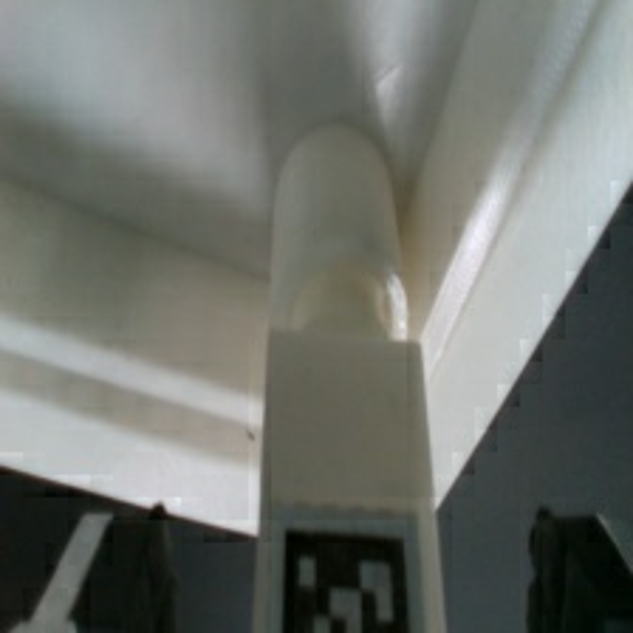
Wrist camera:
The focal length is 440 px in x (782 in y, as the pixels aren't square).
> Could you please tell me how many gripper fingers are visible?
There are two gripper fingers visible.
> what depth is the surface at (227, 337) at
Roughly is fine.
12 cm
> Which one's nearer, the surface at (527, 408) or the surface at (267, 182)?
the surface at (267, 182)
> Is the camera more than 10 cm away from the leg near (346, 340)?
no
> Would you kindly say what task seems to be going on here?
It looks like parts of a white object are being assembled.
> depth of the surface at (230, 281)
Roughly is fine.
12 cm
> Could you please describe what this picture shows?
A white post with a black-and-white square marker on it stands against the inner corner of a large white piece with raised edges, with dark gripper fingers at the bottom of the view.
